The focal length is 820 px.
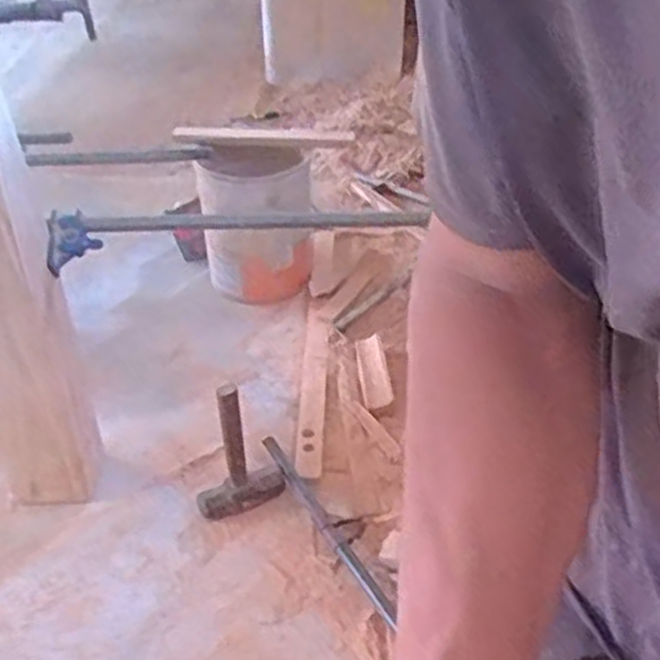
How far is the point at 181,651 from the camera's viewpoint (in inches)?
52.76

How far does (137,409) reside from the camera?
181.2 cm

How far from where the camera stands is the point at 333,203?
2.615m

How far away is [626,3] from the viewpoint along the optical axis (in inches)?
9.10

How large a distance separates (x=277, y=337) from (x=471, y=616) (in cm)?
175.3

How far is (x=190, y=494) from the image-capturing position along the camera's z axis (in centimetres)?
164.8

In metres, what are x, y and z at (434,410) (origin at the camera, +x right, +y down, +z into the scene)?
(0.047, 0.036, 0.367)

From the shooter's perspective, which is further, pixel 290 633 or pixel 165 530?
pixel 165 530

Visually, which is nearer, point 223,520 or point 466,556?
point 466,556

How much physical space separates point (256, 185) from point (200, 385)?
0.474m

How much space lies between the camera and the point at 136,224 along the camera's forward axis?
148.0 cm

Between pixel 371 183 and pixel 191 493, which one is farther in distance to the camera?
pixel 371 183

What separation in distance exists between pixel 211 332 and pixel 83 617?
829 millimetres

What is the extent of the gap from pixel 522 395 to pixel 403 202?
2.236 meters

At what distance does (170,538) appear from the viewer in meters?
1.542

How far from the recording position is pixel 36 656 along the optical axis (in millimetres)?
1337

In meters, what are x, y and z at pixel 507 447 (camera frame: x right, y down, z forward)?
(0.077, 0.051, 0.352)

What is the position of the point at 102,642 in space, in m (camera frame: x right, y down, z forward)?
(-0.380, 0.522, 1.356)

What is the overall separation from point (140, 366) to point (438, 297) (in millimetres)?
1626

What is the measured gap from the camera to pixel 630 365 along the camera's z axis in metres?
0.355

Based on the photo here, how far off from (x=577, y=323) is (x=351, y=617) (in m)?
1.152

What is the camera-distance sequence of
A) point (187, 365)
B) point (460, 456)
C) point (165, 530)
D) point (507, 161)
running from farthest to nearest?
point (187, 365) > point (165, 530) > point (460, 456) > point (507, 161)

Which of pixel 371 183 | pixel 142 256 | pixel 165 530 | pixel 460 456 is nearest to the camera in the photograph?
pixel 460 456
